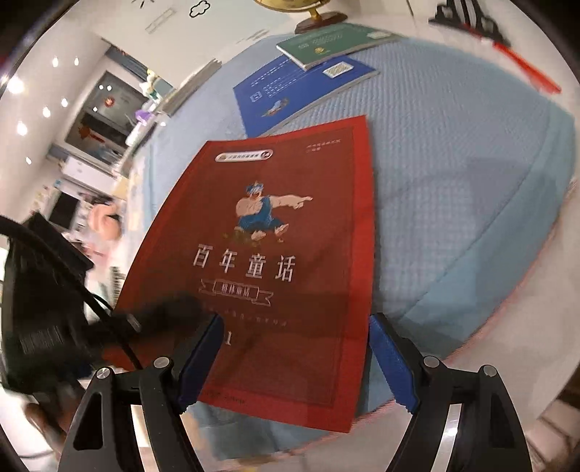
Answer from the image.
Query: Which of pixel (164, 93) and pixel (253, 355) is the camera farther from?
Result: pixel (164, 93)
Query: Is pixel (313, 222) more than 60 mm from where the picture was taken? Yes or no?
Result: yes
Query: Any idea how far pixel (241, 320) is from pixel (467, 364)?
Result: 131 mm
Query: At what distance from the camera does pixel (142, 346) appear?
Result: 124 mm
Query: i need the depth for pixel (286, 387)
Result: 108 mm
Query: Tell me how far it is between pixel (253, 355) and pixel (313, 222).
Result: 90 mm
